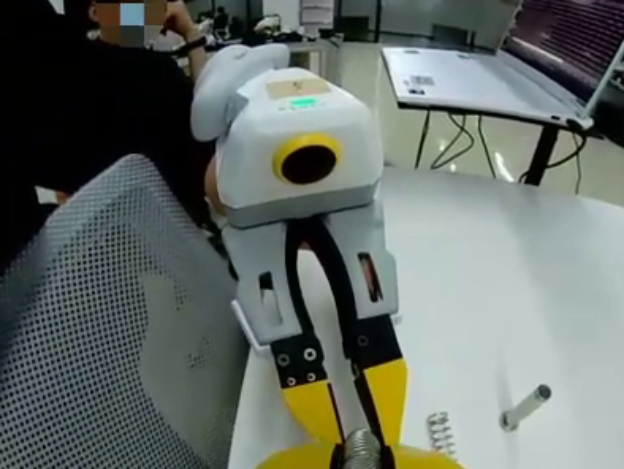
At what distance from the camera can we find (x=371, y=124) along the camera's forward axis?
0.431 ft

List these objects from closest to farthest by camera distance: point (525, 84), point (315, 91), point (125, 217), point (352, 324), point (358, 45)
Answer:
point (315, 91)
point (352, 324)
point (125, 217)
point (525, 84)
point (358, 45)

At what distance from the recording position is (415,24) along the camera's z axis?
4.505 metres

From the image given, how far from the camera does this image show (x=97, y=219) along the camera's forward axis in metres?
0.182

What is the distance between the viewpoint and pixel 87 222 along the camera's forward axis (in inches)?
6.94

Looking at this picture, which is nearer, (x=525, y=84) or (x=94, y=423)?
(x=94, y=423)

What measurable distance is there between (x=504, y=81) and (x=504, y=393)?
0.436 metres

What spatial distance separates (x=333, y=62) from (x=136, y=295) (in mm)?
2036

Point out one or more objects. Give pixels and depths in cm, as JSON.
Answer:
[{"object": "pin", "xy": [528, 406], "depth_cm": 16.4}, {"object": "loose spring", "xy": [439, 433], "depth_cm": 19.2}]

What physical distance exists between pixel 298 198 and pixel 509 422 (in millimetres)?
214

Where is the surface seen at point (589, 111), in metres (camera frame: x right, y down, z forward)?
(0.327, -0.176, 0.290)

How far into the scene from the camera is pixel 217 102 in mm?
135

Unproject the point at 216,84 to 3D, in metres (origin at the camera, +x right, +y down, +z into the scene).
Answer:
(-0.042, -0.066, 0.132)

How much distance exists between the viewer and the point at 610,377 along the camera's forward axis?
0.201 metres

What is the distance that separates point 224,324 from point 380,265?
6.59 inches

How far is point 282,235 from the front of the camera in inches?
6.64

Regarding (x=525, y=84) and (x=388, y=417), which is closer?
(x=388, y=417)

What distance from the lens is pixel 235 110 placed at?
5.36 inches
